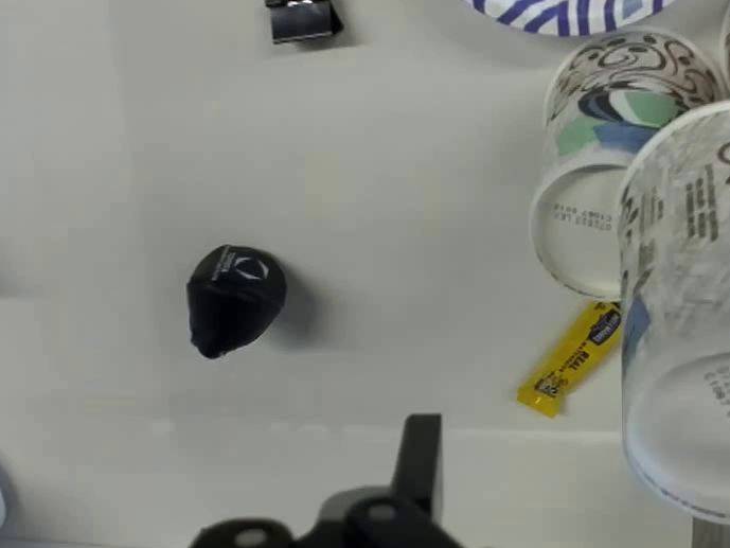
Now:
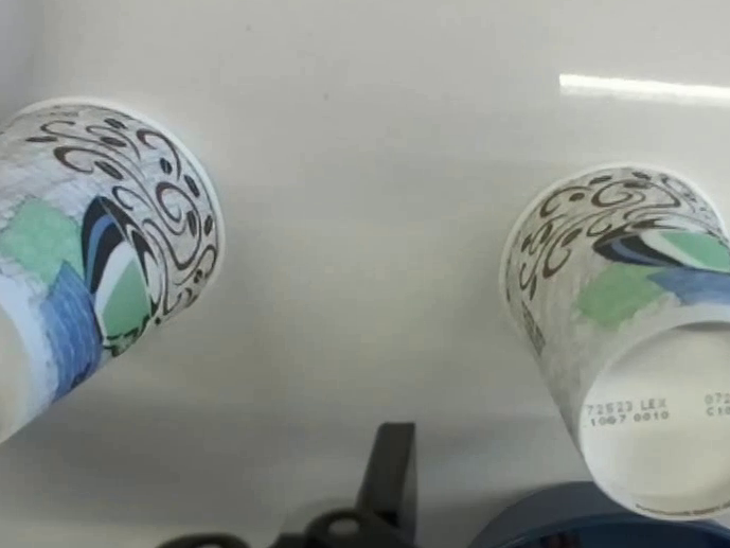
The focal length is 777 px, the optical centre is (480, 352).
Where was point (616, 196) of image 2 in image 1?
out of view
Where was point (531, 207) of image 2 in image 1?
out of view
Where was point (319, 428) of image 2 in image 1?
out of view
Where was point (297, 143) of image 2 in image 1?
out of view
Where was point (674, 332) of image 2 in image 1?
out of view
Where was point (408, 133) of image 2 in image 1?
out of view
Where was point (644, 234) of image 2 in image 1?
out of view
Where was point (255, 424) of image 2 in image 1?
out of view
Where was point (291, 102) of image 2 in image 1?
out of view
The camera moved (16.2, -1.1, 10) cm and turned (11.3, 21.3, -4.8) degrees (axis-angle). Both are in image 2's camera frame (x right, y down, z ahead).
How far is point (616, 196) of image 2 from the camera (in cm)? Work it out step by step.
In image 1: out of view, so can't triangulate
Depth by eye ≈ 25.8 cm
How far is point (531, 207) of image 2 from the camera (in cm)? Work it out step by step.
In image 1: out of view, so can't triangulate
Depth by eye ≈ 28.6 cm
